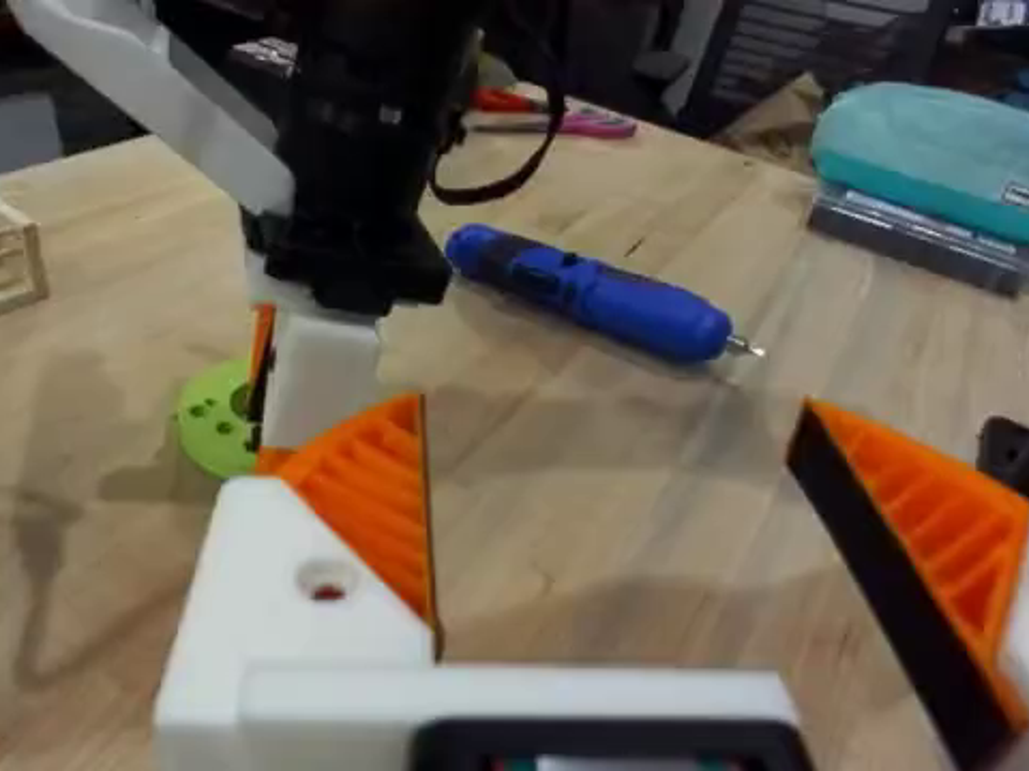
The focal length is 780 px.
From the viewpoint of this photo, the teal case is 71.9 centimetres away.
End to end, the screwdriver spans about 20.6 centimetres.
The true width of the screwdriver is 4.6 centimetres.
